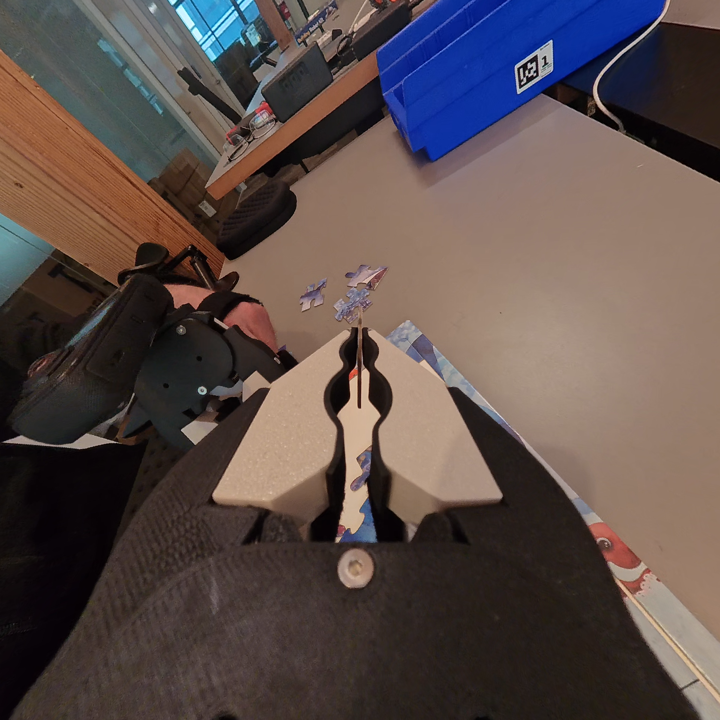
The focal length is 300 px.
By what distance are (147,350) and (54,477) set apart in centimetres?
29.1

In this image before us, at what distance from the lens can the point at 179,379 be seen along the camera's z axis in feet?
0.661

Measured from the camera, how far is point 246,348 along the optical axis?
202mm

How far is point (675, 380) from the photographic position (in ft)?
0.551

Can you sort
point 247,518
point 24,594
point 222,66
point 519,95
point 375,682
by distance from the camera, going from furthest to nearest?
point 222,66
point 519,95
point 24,594
point 247,518
point 375,682

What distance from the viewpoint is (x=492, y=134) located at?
0.378 metres

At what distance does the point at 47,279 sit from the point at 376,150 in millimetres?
3251

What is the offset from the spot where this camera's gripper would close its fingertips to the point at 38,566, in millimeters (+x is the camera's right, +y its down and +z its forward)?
(-277, 193, 108)

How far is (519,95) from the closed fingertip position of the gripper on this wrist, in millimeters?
421

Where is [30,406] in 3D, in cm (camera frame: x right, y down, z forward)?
(-12.7, 1.8, 11.6)

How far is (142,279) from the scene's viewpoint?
18.6 centimetres

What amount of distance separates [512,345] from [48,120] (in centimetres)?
87.0

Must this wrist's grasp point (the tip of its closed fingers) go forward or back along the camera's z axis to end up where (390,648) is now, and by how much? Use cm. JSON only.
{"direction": "back", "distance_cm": 11.1}

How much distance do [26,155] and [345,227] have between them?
1.867 feet

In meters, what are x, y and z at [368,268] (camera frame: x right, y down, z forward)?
(0.010, -0.112, 0.369)

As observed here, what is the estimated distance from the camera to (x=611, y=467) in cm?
16.3

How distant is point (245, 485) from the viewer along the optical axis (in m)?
0.066

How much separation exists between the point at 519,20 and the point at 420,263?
0.264 metres

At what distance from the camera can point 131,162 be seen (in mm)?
3077

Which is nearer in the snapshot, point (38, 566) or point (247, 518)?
point (247, 518)

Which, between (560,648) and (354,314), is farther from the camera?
(354,314)

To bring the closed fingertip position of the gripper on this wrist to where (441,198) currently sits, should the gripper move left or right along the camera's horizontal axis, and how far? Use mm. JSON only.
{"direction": "right", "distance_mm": 98}

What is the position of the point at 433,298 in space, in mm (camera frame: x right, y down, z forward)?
(70, -59, 290)

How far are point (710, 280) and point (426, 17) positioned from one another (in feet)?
1.734

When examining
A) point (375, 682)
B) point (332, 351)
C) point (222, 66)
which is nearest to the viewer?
point (375, 682)

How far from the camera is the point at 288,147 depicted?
64.9 centimetres

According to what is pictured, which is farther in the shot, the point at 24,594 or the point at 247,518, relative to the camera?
the point at 24,594
